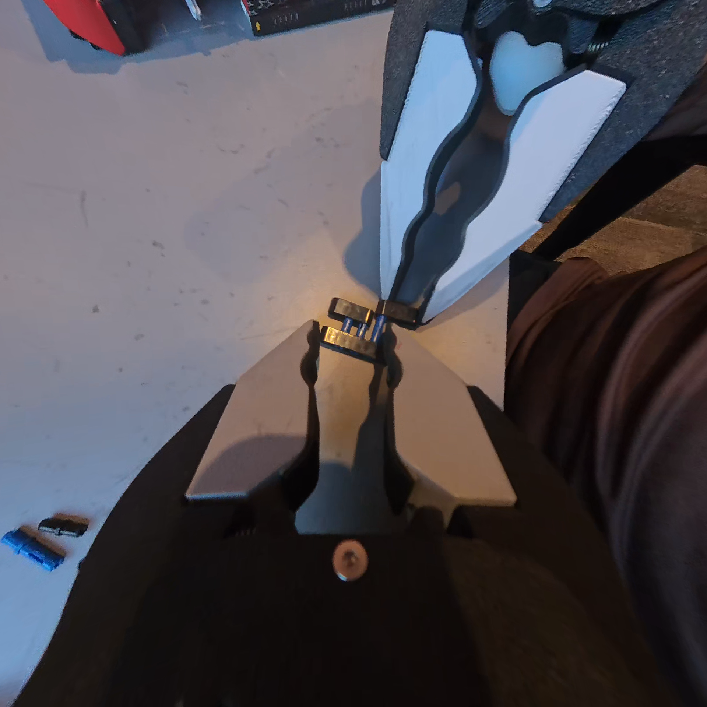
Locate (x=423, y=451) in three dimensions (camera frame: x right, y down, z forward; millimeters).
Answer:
(17, 24, 73)

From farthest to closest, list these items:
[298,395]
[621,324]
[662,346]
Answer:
[621,324], [662,346], [298,395]

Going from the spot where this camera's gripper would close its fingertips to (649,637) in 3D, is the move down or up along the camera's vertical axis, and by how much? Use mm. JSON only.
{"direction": "down", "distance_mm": 159}

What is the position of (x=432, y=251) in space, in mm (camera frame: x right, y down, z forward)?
(45, -59, 170)

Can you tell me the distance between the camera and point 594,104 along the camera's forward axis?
9.3 cm

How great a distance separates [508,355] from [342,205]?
0.622ft

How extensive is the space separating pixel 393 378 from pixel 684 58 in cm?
12.2

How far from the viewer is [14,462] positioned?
13.0 cm

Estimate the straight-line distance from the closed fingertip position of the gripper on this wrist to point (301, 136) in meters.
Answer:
0.116

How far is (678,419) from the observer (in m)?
0.147

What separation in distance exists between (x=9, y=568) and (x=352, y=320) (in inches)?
7.15

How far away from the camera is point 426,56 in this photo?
106mm

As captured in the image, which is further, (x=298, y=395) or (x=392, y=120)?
(x=392, y=120)

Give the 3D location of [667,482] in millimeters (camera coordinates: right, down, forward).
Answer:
(153, 63, 145)

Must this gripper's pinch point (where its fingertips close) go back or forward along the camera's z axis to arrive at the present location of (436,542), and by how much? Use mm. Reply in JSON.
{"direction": "back", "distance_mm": 100}

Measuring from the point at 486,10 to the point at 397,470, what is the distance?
14.4 cm

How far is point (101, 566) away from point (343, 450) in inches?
4.08

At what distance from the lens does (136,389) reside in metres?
0.141

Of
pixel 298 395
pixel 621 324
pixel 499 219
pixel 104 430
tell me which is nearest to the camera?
pixel 298 395

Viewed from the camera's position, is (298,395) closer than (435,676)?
No

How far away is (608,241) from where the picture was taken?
3.318ft

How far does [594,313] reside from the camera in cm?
21.7

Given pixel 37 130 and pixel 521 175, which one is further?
pixel 37 130

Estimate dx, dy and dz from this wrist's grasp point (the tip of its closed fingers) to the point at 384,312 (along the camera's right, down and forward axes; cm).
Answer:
(1.6, -0.7, 0.2)

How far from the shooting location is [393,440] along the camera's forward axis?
0.075 meters

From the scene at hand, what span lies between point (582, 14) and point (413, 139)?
55 millimetres

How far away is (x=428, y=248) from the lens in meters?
0.170
